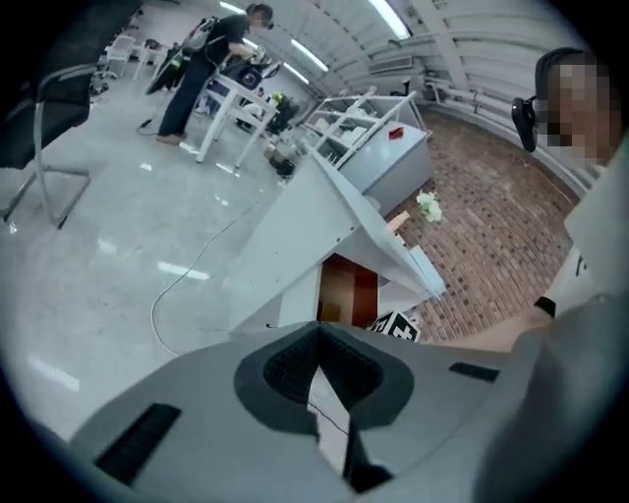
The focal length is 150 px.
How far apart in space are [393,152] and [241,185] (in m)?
1.48

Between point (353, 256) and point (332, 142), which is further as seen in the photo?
point (332, 142)

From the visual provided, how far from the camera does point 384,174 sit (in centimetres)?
115.0

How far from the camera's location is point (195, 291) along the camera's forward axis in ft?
1.88

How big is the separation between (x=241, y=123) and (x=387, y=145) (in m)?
3.50

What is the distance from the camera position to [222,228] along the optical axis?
900mm

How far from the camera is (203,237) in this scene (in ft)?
2.50

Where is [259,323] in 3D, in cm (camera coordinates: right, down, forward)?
(-22.7, 29.6, 53.1)

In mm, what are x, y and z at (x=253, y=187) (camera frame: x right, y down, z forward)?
(-705, -681, 1489)

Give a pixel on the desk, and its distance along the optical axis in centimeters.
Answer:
(314, 215), 35.1 centimeters

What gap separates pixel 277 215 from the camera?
1.805 ft

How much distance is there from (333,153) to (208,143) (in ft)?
5.06

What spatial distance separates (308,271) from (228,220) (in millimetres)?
940

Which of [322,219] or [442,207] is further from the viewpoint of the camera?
[442,207]

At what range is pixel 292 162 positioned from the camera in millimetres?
2382

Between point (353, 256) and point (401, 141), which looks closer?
point (353, 256)

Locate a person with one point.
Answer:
(211, 59)

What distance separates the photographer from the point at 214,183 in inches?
42.81

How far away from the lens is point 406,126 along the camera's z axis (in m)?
1.02
